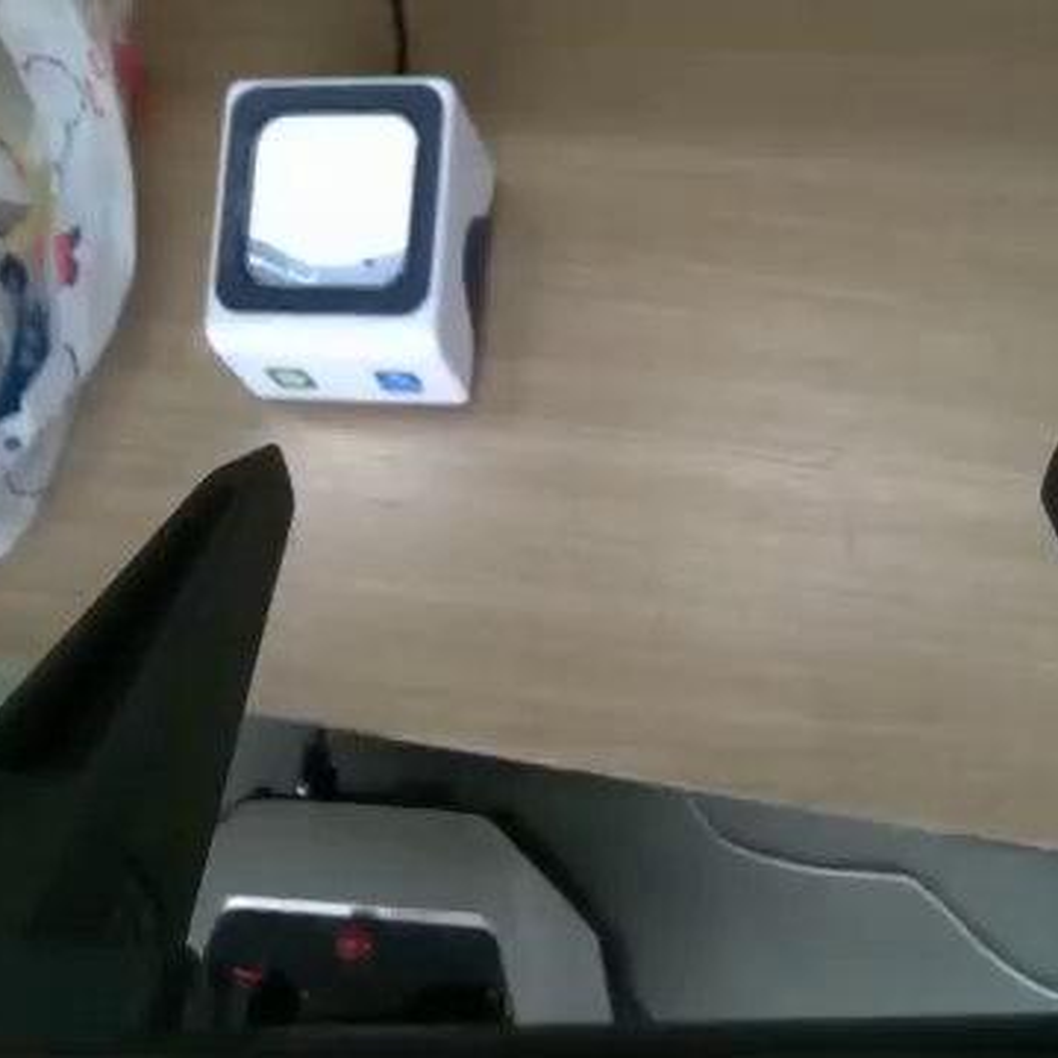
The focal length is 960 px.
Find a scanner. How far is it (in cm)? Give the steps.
Position in the image: (342, 236)
Opposite edges: (339, 400), (361, 78)
Apparent size = √((361 - 339)² + (400 - 78)²) = 323 px
Actual size ≈ 12.7 cm
Distance = focal length × actual size / apparent size = 960 × 12.7 / 323 = 37.7 cm
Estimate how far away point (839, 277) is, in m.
0.411
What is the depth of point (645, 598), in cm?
38.7
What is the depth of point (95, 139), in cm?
40.5
